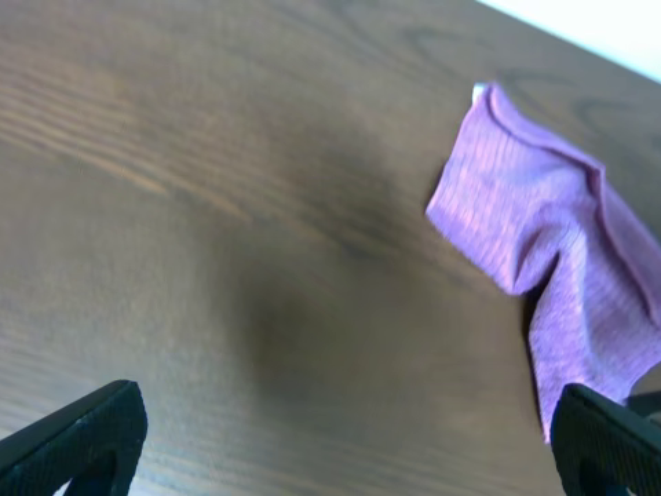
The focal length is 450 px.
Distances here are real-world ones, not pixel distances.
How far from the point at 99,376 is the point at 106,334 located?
25mm

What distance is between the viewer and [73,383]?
26.5 centimetres

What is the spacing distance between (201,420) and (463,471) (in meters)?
0.18

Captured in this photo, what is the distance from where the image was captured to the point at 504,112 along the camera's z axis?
16.70 inches

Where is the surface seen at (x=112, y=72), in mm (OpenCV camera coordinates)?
(-166, -133, 343)

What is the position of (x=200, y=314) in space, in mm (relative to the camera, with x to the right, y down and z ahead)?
(-86, 44, 298)

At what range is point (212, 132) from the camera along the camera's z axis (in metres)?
0.35

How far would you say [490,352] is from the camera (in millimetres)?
344

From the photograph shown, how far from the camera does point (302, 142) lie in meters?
0.37

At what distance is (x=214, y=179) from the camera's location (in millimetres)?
333

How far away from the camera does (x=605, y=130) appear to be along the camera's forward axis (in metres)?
0.48

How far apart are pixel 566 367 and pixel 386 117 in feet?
0.85

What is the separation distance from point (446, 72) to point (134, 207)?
1.044 feet

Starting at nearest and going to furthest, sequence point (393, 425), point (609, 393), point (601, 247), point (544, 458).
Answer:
1. point (393, 425)
2. point (544, 458)
3. point (609, 393)
4. point (601, 247)

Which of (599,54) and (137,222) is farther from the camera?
(599,54)

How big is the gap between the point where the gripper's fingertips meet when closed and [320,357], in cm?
21.7

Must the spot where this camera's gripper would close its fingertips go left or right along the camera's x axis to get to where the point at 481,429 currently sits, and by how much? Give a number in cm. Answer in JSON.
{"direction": "right", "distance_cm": 10.8}

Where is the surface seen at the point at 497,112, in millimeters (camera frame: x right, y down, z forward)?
(160, -130, 421)

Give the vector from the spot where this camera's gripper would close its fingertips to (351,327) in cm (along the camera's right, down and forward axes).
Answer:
(1.3, 2.3, 22.7)

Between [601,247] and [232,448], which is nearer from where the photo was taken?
[232,448]

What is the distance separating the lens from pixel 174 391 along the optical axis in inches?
10.91

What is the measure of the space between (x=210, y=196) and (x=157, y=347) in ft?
0.37

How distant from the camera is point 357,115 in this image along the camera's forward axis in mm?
391

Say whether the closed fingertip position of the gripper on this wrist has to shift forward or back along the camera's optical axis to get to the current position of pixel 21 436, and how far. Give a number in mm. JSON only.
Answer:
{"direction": "back", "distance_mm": 26}

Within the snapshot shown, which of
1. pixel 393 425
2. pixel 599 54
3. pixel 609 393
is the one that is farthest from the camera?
pixel 599 54

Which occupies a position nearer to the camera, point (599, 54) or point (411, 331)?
point (411, 331)
